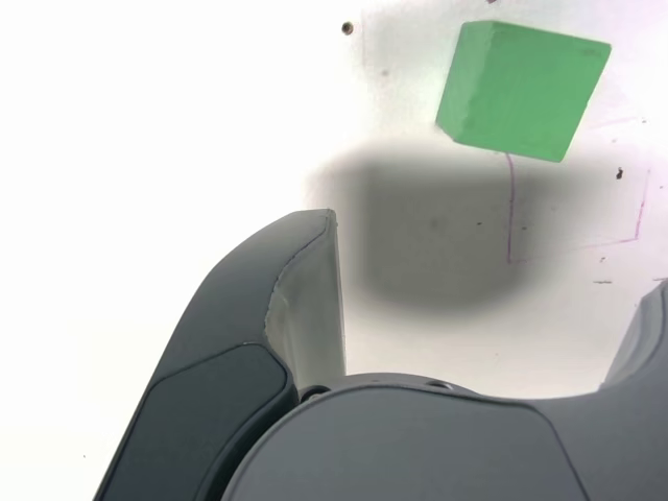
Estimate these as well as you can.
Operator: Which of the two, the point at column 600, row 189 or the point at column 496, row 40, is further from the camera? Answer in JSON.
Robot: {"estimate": "point at column 600, row 189"}
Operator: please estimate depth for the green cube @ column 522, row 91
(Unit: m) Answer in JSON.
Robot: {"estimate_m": 0.136}
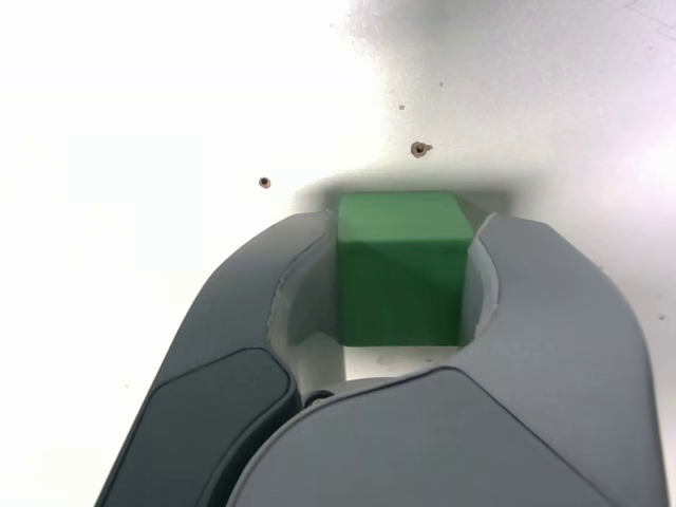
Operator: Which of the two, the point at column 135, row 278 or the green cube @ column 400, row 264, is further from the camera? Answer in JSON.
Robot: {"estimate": "point at column 135, row 278"}
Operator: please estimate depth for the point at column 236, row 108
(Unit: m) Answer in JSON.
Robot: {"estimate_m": 0.143}
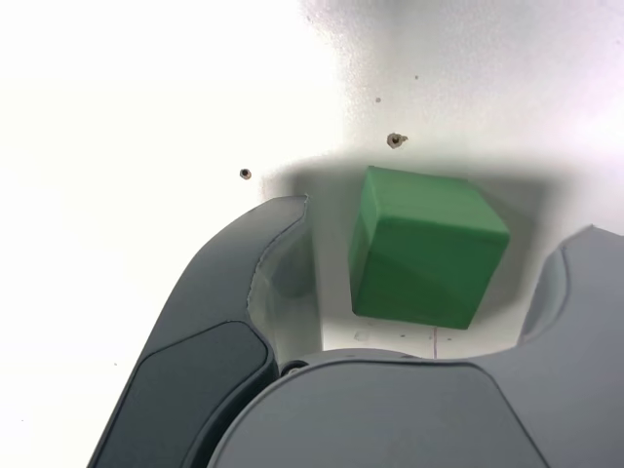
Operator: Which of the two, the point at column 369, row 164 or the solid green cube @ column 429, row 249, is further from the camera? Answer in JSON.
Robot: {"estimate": "point at column 369, row 164"}
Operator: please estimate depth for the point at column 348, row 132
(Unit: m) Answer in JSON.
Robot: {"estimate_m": 0.138}
